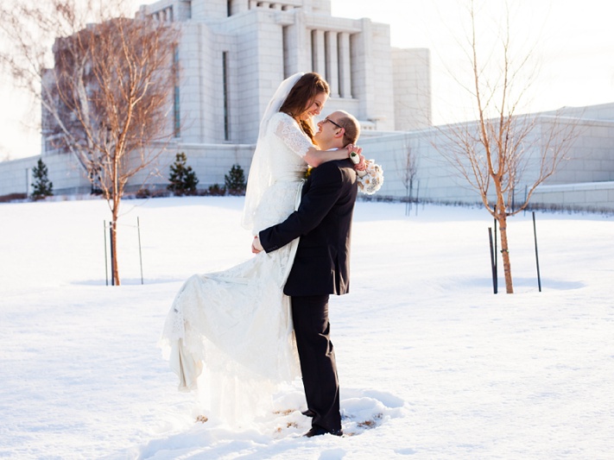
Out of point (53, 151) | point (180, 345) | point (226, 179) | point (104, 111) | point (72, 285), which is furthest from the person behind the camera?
point (53, 151)

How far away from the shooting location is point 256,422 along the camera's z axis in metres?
4.42

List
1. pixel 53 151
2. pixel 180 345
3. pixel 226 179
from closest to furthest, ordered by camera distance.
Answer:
pixel 180 345 → pixel 226 179 → pixel 53 151

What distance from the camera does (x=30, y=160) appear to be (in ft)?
129

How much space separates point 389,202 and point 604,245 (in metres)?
13.9

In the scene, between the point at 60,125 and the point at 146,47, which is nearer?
the point at 146,47

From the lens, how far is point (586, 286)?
8938 millimetres

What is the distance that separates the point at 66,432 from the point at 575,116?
24388 millimetres

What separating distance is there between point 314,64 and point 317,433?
37610 millimetres

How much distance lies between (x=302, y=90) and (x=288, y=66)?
35.9m

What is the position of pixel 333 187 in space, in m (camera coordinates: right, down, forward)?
(0.14, -0.22, 3.97)

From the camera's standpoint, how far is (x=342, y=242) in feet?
13.7

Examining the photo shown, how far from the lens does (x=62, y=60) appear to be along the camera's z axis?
27.0m

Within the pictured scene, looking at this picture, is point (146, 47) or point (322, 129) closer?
point (322, 129)

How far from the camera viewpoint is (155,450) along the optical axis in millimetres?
3886

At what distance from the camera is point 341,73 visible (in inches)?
1626

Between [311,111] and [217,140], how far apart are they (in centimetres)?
3507

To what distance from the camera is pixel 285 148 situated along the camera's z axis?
4.18 meters

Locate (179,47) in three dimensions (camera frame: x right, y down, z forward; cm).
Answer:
(-634, -908, 3769)

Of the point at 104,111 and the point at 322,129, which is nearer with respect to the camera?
the point at 322,129

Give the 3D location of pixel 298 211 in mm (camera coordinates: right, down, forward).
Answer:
(-45, -100, 3985)

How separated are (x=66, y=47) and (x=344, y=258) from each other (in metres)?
25.1

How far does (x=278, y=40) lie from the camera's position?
1527 inches
